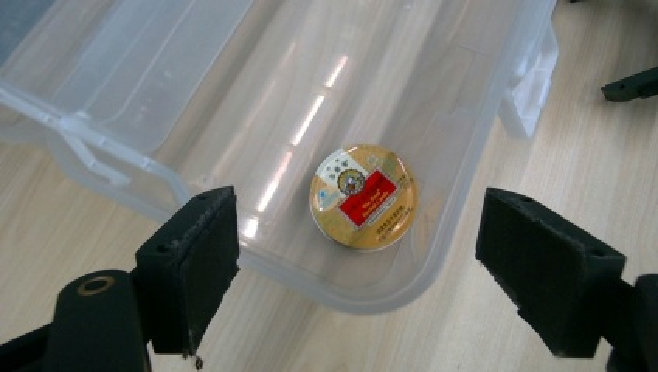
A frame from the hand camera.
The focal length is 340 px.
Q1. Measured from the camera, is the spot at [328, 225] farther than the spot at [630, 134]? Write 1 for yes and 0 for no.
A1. 0

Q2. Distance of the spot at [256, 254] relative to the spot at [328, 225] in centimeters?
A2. Roughly 6.0 centimetres.

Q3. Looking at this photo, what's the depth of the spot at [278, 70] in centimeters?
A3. It's 27.9 centimetres away.

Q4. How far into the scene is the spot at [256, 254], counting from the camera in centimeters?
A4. Approximately 23.6 centimetres.

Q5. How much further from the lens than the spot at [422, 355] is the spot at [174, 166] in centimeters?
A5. 4.6 centimetres behind.

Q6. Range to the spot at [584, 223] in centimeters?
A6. Around 23.1 centimetres.

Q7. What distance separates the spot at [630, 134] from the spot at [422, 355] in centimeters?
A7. Close to 22.4 centimetres.

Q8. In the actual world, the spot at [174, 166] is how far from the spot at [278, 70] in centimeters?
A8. Looks like 11.4 centimetres.

